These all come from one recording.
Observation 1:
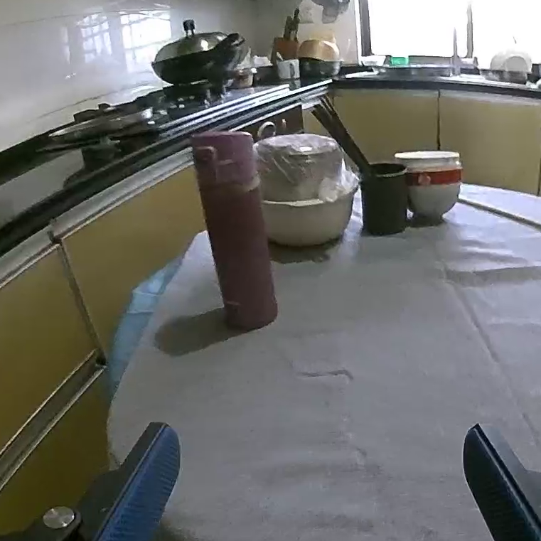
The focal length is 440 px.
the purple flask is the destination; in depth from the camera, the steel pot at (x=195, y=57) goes closer
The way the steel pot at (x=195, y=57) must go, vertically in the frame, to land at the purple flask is down.
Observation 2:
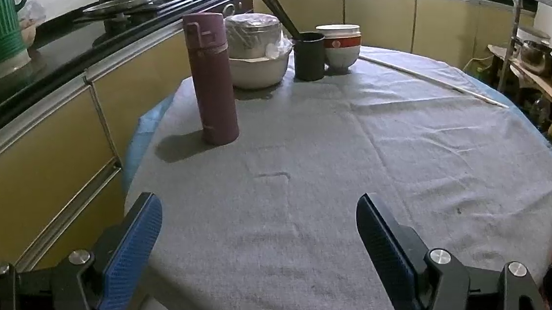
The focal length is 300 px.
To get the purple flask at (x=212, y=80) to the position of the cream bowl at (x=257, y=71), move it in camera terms 7.1 cm right, 4.4 cm up and 18.5 cm forward.
